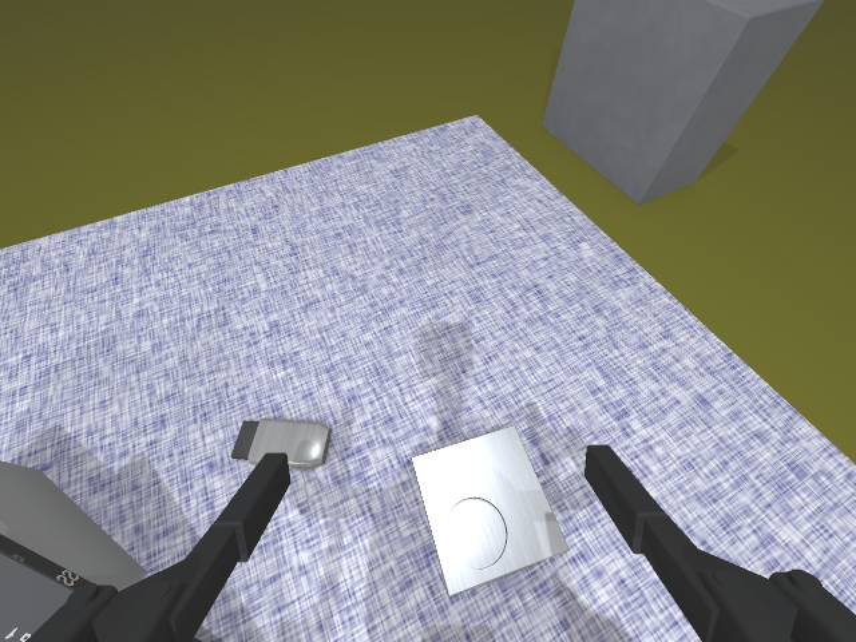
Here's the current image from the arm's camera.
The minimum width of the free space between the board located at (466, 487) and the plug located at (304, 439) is 5.0 cm.
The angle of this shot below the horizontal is 57°.
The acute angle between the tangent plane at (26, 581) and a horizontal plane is 32°.
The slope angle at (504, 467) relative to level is 0°.
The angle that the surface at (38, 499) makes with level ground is 90°.
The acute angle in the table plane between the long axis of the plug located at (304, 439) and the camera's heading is 85°.
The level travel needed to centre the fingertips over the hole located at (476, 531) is 2.6 cm.
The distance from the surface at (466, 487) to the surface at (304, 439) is 9.5 cm.
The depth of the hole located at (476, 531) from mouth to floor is 0.4 cm.
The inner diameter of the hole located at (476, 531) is 3.1 cm.
